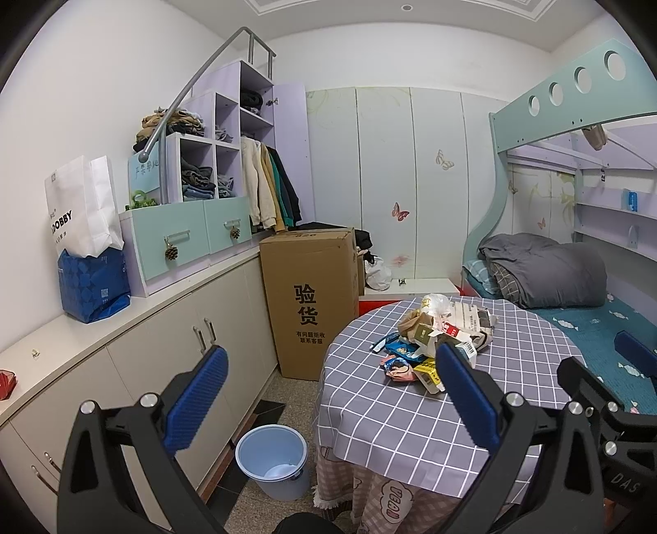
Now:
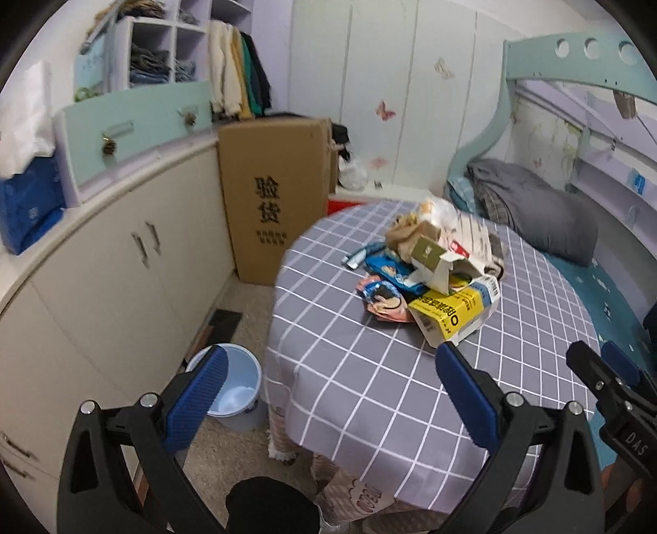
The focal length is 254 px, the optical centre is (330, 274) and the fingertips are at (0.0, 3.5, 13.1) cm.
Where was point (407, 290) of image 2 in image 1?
[413, 360]
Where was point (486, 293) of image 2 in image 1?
[463, 352]
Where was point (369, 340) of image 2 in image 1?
[388, 393]
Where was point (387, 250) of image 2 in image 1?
[400, 337]
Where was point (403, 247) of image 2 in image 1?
[410, 333]
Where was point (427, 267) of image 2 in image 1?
[424, 343]
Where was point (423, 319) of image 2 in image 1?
[424, 377]
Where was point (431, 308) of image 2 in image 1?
[427, 368]
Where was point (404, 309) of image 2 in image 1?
[410, 372]
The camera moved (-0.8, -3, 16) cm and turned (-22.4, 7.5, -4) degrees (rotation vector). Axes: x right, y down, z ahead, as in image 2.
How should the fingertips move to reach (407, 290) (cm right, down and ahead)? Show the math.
In image 1: (413, 360)
Lens distortion: too large to triangulate
Estimated depth: about 28.3 cm
Right of the camera: about 9.0 cm
Down from the camera: about 1.8 cm
From the fingertips = (right, down, depth) - fingertips = (9.0, 1.8, 28.3) - (0.0, 3.5, 13.1) = (9.0, -1.7, 15.2) cm
Would the fingertips close on that exact spot? no
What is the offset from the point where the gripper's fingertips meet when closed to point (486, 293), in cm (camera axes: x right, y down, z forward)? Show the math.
In image 1: (463, 352)
Lens distortion: noticeable, but triangulation still works here
Without the rotation = (463, 352) rotated by (22.4, -7.5, 4) degrees = (416, 256)
Disparity in x = 416 - 486 = -70 px
Pixels from centre = 416 - 330 = 86 px
Depth = (focal length * move right - pixels from centre * move ahead) / disparity = (254 * (-0.8) - 86 * 16) / (-70) = (-203.2 - 1376) / (-70) = -1579.2 / (-70) = 22.6 cm
Right of the camera: about 16.2 cm
Down from the camera: about 1.9 cm
From the fingertips = (right, down, depth) - fingertips = (16.2, 1.9, 22.6) - (0.0, 3.5, 13.1) = (16.2, -1.6, 9.5) cm
Would the fingertips close on that exact spot? no
